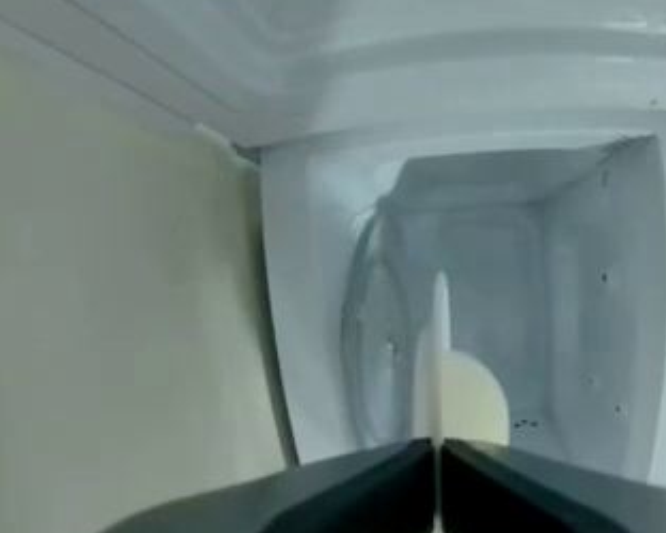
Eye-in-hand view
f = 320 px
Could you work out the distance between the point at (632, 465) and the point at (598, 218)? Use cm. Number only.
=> 17.1
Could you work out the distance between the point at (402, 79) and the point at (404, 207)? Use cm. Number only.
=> 25.3
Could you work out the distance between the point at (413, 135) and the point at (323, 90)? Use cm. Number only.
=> 4.5
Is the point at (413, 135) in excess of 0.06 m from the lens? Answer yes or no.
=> yes
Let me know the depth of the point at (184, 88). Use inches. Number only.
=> 5.0
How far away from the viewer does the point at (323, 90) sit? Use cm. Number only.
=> 12.9
